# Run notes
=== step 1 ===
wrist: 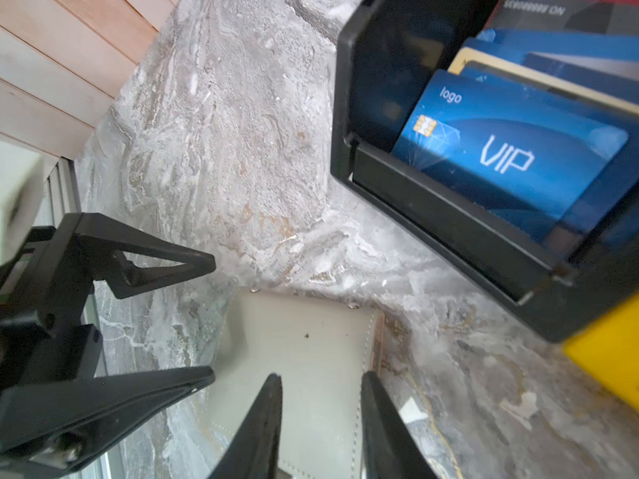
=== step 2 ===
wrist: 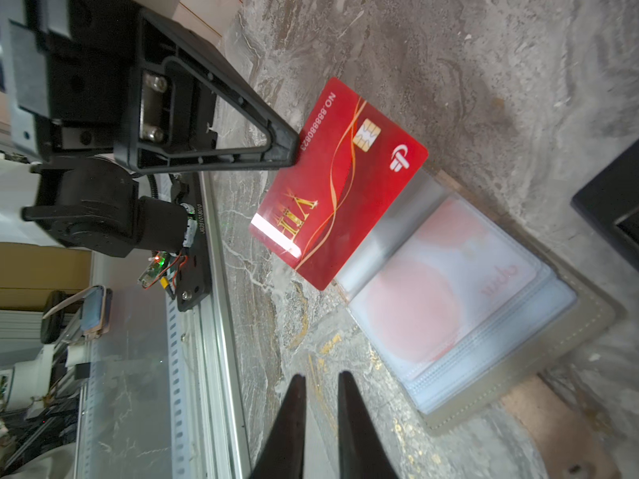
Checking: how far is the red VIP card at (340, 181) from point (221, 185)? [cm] I get 26.0 cm.
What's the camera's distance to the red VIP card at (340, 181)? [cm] Around 12.8 cm.
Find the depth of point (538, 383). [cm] 12.6 cm or so.
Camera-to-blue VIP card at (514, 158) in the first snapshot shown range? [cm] The blue VIP card at (514, 158) in the first snapshot shown sits about 12.2 cm away.
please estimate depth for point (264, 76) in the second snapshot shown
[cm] Around 31.9 cm.
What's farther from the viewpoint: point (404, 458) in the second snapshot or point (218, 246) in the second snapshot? Probably point (218, 246) in the second snapshot.
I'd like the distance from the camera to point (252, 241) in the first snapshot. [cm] I'd estimate 21.1 cm.
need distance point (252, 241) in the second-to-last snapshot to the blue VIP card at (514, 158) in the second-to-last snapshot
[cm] About 17.2 cm apart.
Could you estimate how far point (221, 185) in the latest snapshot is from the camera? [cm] Depth: 34.5 cm.
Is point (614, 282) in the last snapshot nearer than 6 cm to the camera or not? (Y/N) N.
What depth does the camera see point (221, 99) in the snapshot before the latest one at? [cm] About 27.9 cm.
